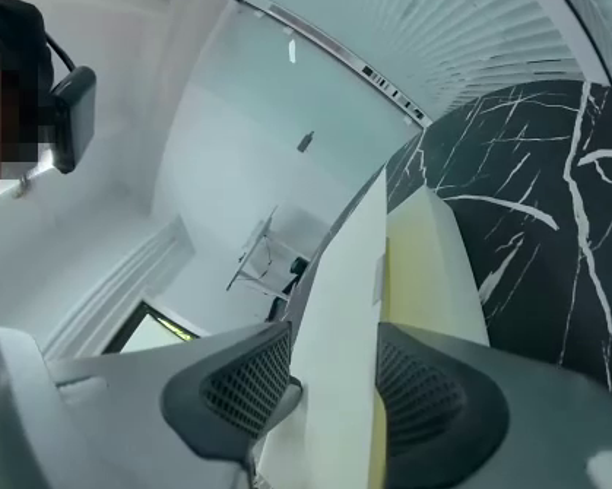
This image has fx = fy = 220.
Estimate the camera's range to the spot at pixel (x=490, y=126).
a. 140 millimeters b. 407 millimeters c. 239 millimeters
c.
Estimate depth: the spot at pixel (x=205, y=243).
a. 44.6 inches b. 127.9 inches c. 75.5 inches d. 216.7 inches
b.
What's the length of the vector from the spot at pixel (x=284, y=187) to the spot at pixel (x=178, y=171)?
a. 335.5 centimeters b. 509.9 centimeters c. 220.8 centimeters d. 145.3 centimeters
d.
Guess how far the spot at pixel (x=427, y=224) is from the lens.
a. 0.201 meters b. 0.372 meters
a.
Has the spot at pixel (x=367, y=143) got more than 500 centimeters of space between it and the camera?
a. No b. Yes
a.
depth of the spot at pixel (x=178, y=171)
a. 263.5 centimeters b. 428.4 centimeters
a.
